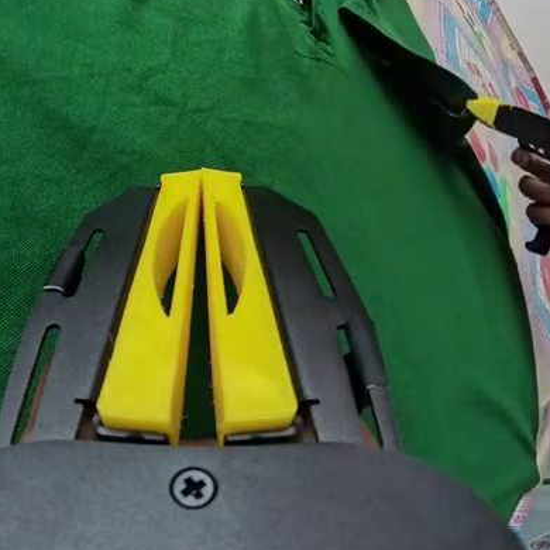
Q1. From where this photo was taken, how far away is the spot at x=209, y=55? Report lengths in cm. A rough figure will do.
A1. Approximately 20 centimetres.

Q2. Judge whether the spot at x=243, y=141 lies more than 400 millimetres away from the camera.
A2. No.

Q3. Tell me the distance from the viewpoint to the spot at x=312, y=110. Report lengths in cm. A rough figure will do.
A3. 26 centimetres or so.

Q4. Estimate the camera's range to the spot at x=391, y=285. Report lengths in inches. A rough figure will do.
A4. About 11 inches from the camera.

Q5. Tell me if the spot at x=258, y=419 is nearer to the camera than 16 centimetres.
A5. Yes.

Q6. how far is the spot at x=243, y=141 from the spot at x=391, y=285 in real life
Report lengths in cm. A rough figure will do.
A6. ~15 centimetres

